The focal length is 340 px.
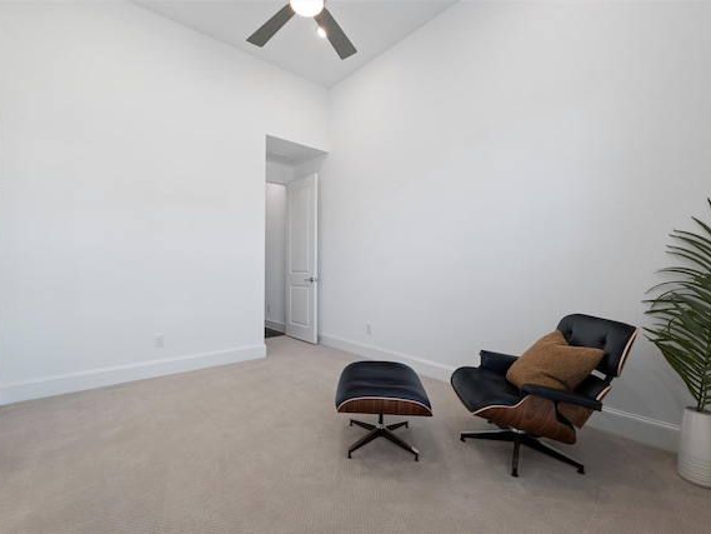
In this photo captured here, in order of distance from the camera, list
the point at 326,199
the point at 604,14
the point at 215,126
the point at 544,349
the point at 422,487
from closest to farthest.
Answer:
the point at 422,487
the point at 544,349
the point at 604,14
the point at 215,126
the point at 326,199

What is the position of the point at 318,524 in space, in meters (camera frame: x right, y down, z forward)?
(-0.17, 1.12, 1.47)

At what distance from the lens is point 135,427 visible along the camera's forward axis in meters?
2.29

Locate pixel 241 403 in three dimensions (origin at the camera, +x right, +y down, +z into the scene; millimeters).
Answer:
(-941, 1122, 2749)

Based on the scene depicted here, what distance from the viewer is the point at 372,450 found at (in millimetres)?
2103

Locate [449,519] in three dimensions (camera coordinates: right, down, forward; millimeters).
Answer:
(417, 1132, 1530)

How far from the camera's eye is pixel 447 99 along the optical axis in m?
3.45

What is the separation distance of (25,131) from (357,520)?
3700mm

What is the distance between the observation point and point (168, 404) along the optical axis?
2678 millimetres

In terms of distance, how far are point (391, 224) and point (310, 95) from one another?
2.22 metres

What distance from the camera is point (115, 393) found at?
9.43ft

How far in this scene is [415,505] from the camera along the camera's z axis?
161cm

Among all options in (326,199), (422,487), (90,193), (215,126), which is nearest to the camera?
(422,487)

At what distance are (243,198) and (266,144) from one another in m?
1.02

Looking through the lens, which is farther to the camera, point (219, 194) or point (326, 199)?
point (326, 199)

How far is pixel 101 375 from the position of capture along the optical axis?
9.91 ft

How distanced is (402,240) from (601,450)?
95.5 inches

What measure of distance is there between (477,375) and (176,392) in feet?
8.29

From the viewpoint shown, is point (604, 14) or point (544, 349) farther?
point (604, 14)

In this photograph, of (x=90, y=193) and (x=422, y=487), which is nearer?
(x=422, y=487)

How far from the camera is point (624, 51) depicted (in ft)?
7.87

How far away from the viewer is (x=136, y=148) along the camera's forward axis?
322cm

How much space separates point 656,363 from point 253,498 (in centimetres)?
259
